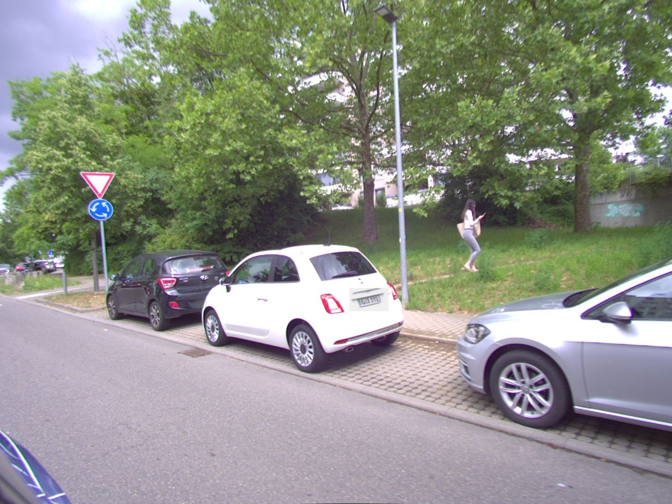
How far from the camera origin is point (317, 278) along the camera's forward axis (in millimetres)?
5125

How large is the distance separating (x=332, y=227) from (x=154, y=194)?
9.75 m

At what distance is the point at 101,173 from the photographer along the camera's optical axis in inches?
494

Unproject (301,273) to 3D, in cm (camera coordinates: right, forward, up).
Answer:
(-42, 525, -25)

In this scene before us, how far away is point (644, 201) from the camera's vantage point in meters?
24.7

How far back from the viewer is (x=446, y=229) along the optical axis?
70.7 feet

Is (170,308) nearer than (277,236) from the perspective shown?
Yes

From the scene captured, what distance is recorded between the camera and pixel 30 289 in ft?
60.8

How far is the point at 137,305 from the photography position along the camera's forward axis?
8.83 metres

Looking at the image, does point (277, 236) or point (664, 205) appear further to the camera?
point (664, 205)

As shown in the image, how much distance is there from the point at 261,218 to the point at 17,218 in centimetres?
2578

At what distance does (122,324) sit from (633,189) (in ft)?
92.7

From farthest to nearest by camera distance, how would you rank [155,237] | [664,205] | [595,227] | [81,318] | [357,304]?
[664,205] → [155,237] → [595,227] → [81,318] → [357,304]

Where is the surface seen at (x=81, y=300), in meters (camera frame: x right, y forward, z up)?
(-7.85, 13.35, -1.45)

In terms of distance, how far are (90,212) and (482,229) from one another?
17.5 meters

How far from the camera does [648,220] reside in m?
24.6

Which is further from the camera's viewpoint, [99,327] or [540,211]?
[540,211]

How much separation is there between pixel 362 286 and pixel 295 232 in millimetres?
16490

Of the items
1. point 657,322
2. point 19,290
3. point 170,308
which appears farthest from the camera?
point 19,290

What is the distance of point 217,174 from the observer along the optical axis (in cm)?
1676

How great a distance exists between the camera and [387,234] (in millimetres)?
20686

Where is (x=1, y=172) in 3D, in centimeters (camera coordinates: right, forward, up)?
(-2721, 3544, 627)

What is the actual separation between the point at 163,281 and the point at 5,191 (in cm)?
3609
